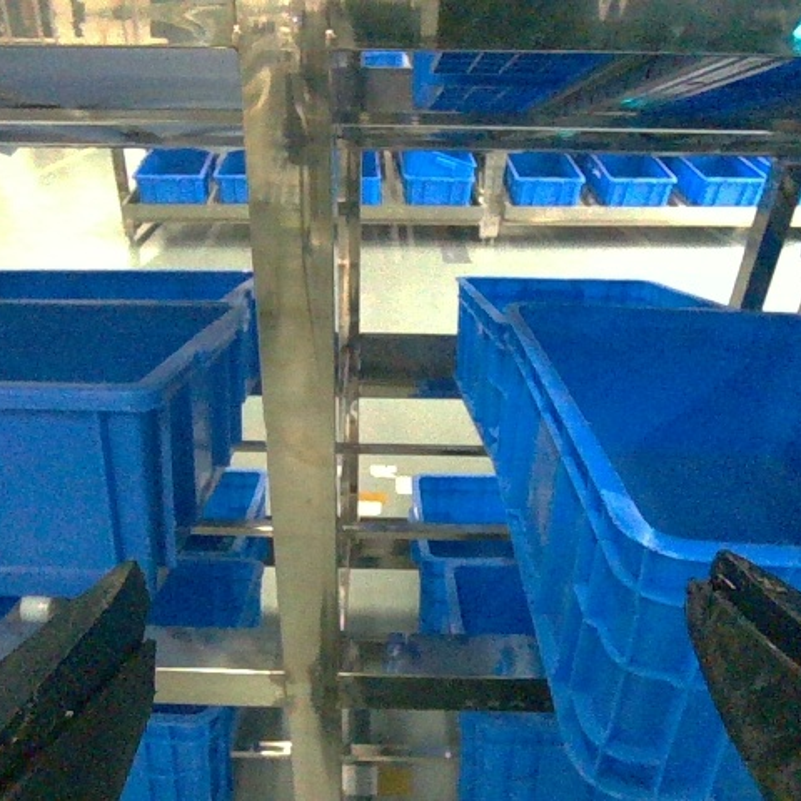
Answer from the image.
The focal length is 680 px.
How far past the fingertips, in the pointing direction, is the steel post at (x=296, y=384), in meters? 0.228 m
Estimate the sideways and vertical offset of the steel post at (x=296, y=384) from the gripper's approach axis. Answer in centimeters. 4.4 cm to the left, then 9.1 cm down
